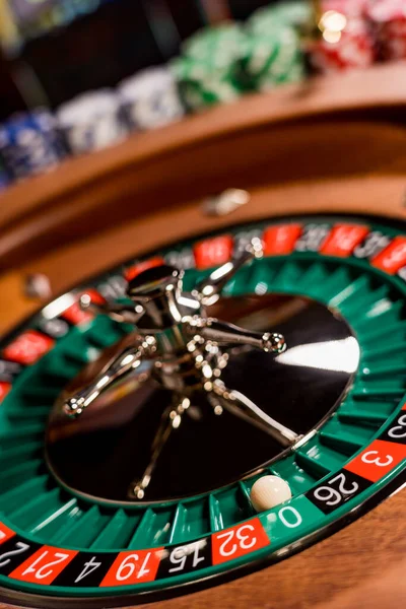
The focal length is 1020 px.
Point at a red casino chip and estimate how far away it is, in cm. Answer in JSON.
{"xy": [344, 49], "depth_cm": 63.7}
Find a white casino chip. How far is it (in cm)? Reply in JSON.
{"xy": [91, 121], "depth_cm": 70.6}
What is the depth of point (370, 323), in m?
0.47
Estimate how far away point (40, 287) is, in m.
0.59
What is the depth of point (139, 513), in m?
0.42
